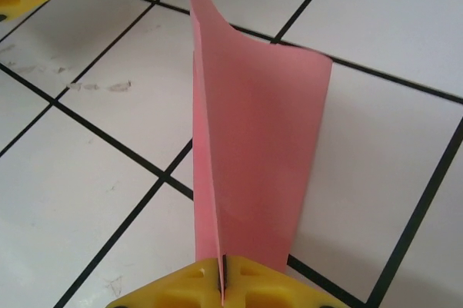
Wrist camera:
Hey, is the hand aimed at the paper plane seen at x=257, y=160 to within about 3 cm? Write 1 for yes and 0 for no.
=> 1
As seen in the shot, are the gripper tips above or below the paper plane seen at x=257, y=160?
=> Below.
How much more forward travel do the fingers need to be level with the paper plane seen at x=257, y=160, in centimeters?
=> 5.6 cm.
